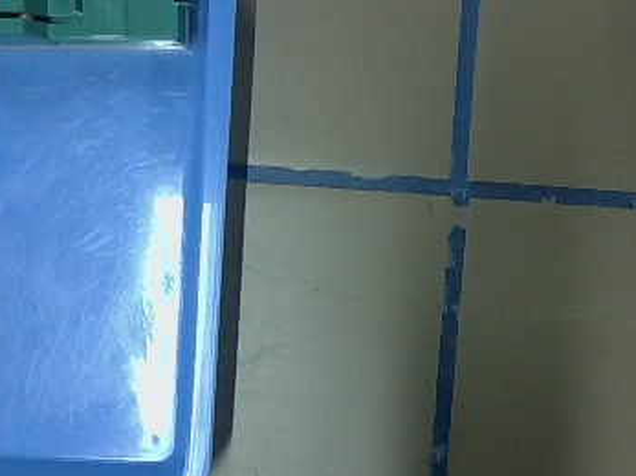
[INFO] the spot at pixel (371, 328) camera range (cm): 49.4
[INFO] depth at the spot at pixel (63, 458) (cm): 50.9
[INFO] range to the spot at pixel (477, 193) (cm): 48.4
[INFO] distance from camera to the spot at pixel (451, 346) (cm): 49.3
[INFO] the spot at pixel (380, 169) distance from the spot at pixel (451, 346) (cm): 11.2
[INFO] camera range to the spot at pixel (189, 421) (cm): 48.2
